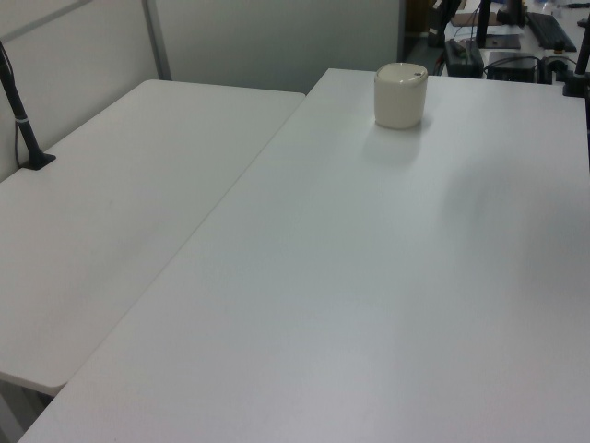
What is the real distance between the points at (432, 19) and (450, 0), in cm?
5.1
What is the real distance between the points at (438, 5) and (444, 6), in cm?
2.0
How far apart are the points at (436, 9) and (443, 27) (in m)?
0.098
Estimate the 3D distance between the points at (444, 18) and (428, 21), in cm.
3.7
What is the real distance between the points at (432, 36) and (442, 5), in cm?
7.5
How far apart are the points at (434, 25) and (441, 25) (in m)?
0.016
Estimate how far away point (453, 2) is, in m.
1.120
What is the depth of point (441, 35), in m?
1.208
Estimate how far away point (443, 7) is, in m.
1.121
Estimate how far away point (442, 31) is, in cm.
120.2
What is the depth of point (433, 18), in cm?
112.5
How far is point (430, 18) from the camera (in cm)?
112.6
